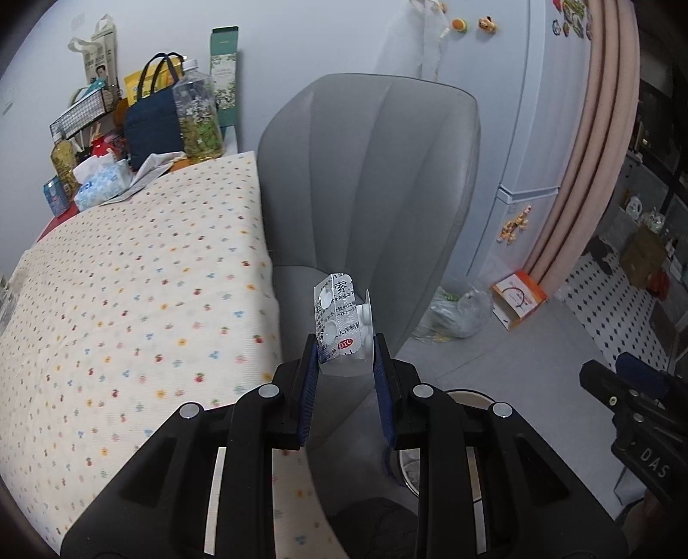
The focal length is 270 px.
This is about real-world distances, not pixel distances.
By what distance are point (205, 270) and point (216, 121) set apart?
398mm

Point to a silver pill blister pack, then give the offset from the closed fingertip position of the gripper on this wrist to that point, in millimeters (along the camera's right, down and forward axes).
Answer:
[339, 327], offset (-2, -13, -20)

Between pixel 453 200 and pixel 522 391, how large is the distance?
37.54 inches

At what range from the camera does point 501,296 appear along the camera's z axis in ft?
3.367

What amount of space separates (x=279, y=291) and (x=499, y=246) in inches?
31.25

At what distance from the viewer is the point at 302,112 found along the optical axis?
486 mm

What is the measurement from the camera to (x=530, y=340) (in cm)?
97.0

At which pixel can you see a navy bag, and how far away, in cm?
[153,124], 41.3 cm

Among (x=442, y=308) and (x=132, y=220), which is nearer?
(x=132, y=220)

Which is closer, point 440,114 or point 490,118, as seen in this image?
point 440,114

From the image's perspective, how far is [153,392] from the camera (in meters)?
0.147

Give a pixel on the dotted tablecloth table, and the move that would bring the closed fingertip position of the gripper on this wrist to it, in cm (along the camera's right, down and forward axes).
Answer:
(128,309), offset (-21.6, -0.1, 6.9)

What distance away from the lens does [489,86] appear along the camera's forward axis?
0.577m

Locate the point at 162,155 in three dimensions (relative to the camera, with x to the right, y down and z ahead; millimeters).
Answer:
(-419, -276, 459)

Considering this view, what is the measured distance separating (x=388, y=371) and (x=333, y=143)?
500 mm

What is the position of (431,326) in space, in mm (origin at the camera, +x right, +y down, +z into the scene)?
(333, 191, 950)

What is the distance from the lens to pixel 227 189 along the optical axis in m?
0.360

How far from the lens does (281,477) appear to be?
122 millimetres

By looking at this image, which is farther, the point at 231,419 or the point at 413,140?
the point at 413,140

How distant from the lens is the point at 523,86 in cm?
47.1
